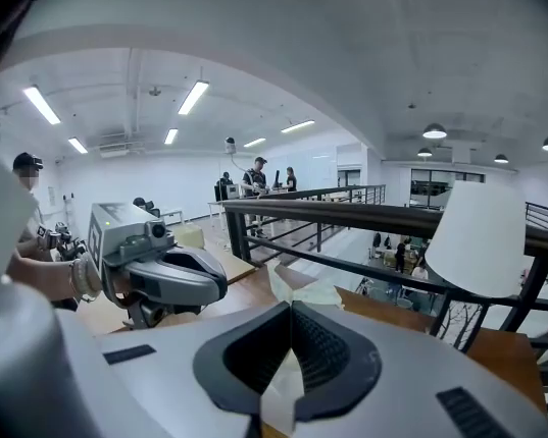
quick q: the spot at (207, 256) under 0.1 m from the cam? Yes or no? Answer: no
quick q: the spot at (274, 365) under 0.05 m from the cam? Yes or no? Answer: no
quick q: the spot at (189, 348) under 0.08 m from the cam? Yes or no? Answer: yes
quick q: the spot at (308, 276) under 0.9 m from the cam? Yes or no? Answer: yes
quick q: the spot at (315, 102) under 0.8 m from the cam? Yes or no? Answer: no
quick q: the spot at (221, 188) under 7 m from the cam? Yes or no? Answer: yes
